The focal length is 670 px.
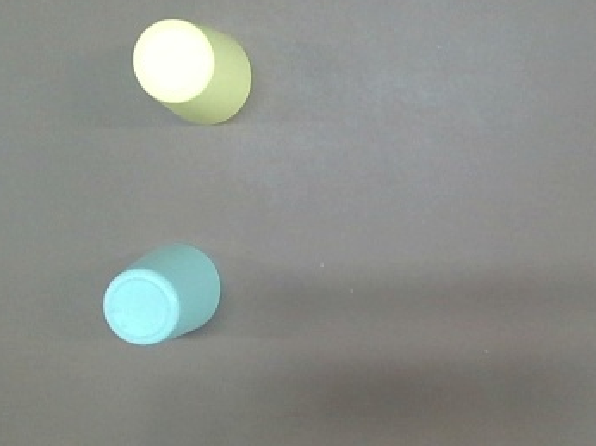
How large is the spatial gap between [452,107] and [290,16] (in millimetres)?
148

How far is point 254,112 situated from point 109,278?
186 mm

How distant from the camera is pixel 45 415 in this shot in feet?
1.966

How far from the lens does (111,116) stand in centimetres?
57.0

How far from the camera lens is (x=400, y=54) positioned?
53.3 cm

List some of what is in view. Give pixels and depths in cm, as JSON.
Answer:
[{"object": "cups", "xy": [161, 295], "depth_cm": 48.7}]

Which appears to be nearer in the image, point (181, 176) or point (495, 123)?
point (495, 123)

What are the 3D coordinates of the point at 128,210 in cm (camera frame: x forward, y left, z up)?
(57.5, 14.0, 0.9)

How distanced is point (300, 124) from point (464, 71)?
0.453ft

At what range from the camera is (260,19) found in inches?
21.54

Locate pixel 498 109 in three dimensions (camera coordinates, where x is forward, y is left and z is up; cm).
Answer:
(52.5, -16.1, 9.1)

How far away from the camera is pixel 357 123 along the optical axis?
1.779ft

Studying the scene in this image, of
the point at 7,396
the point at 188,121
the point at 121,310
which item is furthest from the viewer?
the point at 7,396

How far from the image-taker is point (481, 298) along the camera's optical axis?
21.19 inches

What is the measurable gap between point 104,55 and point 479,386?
413 millimetres

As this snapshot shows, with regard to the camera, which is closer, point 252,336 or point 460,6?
point 460,6

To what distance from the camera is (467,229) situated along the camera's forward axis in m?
0.536

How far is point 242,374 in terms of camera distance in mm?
572
